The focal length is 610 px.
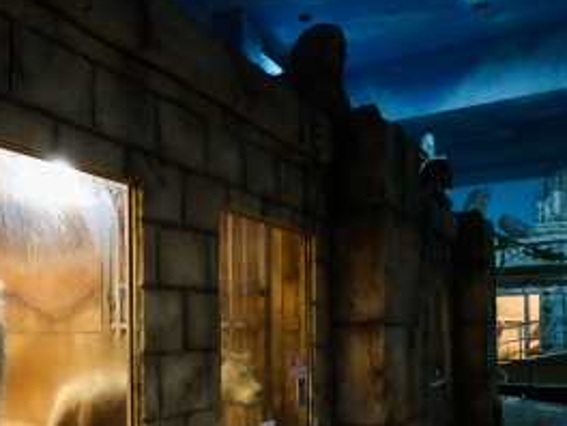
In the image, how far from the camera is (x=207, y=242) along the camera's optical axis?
4090 millimetres

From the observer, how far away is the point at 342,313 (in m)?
5.75

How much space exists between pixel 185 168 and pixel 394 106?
1651cm

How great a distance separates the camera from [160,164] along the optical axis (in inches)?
145

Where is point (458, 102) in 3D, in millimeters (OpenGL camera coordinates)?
(5004, 3157, -18649)

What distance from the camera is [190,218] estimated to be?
392 centimetres

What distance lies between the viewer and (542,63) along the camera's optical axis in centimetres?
1772

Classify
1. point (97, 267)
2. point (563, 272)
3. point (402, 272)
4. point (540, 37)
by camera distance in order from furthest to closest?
1. point (563, 272)
2. point (540, 37)
3. point (402, 272)
4. point (97, 267)

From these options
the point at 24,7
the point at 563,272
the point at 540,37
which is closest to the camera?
the point at 24,7

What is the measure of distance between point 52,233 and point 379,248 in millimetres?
3281

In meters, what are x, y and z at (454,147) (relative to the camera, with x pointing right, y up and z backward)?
(6.53, 2.47, -24.81)

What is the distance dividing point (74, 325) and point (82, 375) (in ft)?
0.97

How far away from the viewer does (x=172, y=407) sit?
3.58m

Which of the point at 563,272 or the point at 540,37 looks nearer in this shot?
the point at 540,37

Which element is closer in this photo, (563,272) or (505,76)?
(505,76)

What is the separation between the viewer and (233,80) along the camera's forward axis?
14.1 feet

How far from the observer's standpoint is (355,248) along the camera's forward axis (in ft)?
18.9

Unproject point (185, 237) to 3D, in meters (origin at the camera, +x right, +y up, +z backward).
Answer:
(-0.64, -0.17, -3.87)

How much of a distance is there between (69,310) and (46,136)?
0.96m

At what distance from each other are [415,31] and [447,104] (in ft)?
9.60

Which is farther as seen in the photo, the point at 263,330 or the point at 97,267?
the point at 263,330

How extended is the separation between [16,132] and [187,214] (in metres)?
1.39

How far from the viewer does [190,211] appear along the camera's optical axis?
12.9 feet
